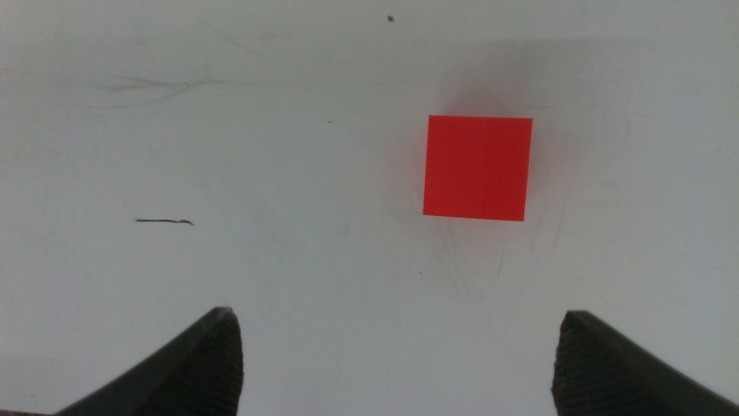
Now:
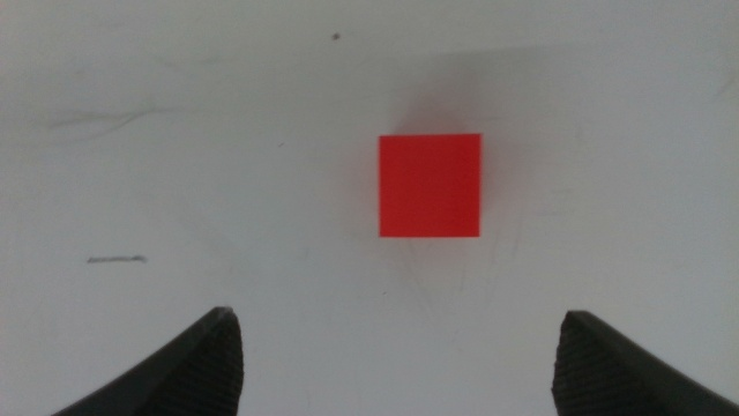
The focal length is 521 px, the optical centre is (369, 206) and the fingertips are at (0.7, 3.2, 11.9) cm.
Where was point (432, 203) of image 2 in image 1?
[478, 184]
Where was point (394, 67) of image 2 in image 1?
[446, 51]
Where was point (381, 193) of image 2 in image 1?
[428, 171]
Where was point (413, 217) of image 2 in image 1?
[459, 197]
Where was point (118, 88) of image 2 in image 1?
[177, 58]
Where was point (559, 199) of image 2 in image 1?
[604, 191]
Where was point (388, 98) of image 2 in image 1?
[439, 81]
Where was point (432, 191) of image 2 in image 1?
[479, 172]
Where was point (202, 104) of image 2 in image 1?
[256, 78]
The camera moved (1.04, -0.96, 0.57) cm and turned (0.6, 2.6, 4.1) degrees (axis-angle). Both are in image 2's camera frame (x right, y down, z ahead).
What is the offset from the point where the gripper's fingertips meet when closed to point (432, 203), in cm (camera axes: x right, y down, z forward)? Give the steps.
Same point in image 1: (478, 184)
Lens distortion: small
Corrected for the turn = (478, 184) rotated by (-0.6, -2.6, -4.1) degrees = (452, 183)
Disparity in x = 452 - 432 = 20 px
Pixels from centre = 452 - 369 = 83 px
Depth = (focal length * move right - pixels from centre * move ahead) / disparity = (521 * 1.04 - 83 * 0.57) / 20 = (541.84 - 47.31) / 20 = 494.53 / 20 = 24.7 cm
Right of the camera = (x - centre x) * depth / focal length = (432 - 369) * 24.7 / 521 = 3.0 cm
Down from the camera = (y - centre y) * depth / focal length = (203 - 206) * 24.7 / 521 = -0.1 cm
From the fingertips = (right, down, depth) - fingertips = (3.0, -0.1, 24.7) - (0.7, 3.2, 11.9) = (2.3, -3.3, 12.8) cm
Would closing now pinch that exact spot? no
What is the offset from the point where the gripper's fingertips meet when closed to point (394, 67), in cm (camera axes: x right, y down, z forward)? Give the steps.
Same point in image 1: (446, 51)
Lens distortion: small
Corrected for the turn = (446, 51) rotated by (-0.6, -2.6, -4.1) degrees = (411, 53)
Disparity in x = 411 - 394 = 17 px
Pixels from centre = 411 - 369 = 42 px
Depth = (focal length * move right - pixels from centre * move ahead) / disparity = (521 * 1.04 - 42 * 0.57) / 17 = (541.84 - 23.94) / 17 = 517.9 / 17 = 30.5 cm
Right of the camera = (x - centre x) * depth / focal length = (394 - 369) * 30.5 / 521 = 1.5 cm
Down from the camera = (y - centre y) * depth / focal length = (67 - 206) * 30.5 / 521 = -8.1 cm
From the fingertips = (right, down, depth) - fingertips = (1.5, -8.1, 30.5) - (0.7, 3.2, 11.9) = (0.8, -11.3, 18.6) cm
Would closing now pinch that exact spot? no
